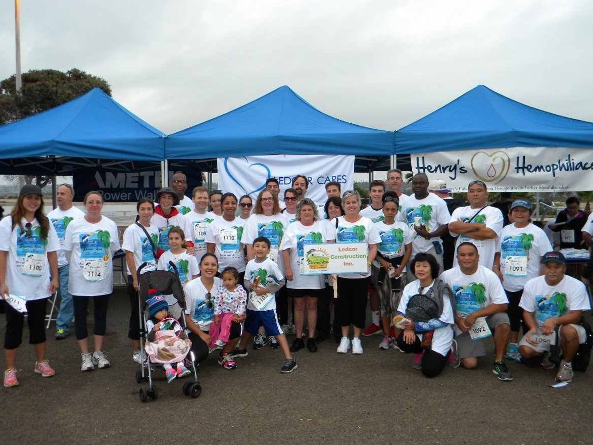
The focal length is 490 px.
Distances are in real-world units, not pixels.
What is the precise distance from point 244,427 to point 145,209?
2.38 meters

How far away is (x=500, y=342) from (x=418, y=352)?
745 mm

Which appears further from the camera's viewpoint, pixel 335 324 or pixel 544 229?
pixel 544 229

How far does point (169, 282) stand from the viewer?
4.42 meters

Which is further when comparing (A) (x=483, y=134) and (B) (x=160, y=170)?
(B) (x=160, y=170)

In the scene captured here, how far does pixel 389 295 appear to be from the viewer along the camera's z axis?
17.5ft

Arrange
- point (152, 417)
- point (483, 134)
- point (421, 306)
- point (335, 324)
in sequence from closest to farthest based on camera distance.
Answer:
1. point (152, 417)
2. point (421, 306)
3. point (335, 324)
4. point (483, 134)

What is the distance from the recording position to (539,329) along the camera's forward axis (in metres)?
4.61

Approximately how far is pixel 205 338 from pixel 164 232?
1.41 m

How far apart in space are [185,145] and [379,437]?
533 cm

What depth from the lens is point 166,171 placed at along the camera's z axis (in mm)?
7508

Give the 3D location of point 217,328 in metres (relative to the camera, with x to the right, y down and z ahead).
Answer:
(-0.76, 1.02, 4.72)

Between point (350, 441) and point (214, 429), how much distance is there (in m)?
0.95

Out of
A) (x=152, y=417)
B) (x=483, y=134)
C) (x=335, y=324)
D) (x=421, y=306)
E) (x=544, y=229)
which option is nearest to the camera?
(x=152, y=417)

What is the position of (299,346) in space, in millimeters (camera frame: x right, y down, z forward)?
(29, 1337, 5284)

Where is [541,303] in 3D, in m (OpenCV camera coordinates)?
(2.26, 0.75, 4.55)

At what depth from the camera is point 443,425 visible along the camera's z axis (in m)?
3.47

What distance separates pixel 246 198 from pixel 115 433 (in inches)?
121

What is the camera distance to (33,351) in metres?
5.32

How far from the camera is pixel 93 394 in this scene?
4.11 metres

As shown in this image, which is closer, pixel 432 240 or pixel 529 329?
pixel 529 329

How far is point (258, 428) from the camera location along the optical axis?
3.45 m

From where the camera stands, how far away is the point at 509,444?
3.18m
